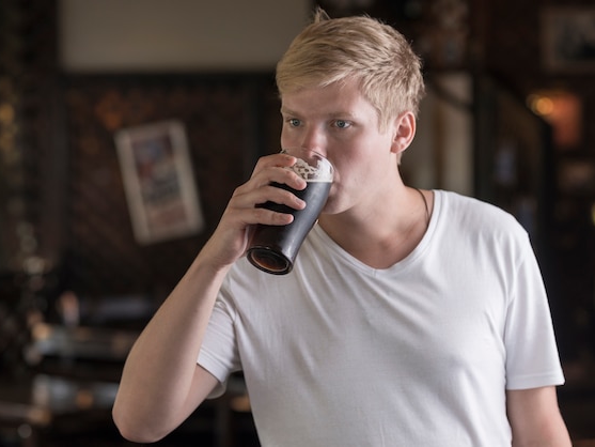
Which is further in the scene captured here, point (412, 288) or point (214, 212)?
point (214, 212)

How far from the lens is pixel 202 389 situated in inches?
60.4

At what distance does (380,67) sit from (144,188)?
226 inches

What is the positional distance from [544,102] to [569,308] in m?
1.48

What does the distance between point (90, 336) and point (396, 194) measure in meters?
3.07

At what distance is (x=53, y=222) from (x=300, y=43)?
19.1ft

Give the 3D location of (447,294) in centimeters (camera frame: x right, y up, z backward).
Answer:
(22, -10, -151)

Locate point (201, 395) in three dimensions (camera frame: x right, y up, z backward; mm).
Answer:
(-145, -258, -1539)

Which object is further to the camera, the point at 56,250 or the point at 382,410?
the point at 56,250

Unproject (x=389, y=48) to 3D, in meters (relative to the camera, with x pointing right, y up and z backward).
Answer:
(0.13, 0.25, -1.48)

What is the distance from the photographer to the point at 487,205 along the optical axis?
5.27 ft

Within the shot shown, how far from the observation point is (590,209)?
24.2 feet

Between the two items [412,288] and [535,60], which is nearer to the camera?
[412,288]

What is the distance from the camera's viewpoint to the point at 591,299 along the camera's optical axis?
288 inches

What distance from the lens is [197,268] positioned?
144 cm

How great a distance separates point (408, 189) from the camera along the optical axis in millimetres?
1657

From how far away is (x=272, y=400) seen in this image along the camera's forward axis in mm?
1494

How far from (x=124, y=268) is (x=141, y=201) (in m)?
0.48

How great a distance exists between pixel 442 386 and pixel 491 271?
197 mm

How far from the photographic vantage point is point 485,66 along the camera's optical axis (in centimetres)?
727

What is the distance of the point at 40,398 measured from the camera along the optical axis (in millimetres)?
3863
